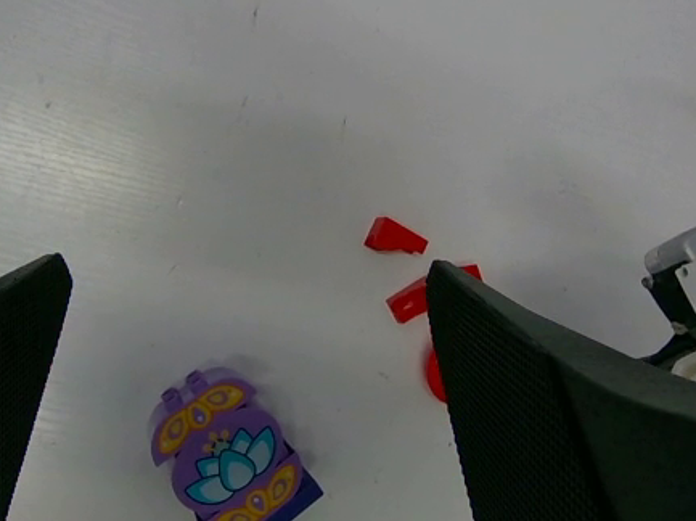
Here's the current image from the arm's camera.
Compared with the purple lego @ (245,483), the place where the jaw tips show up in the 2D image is higher.
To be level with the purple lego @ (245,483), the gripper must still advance 0.011 m.
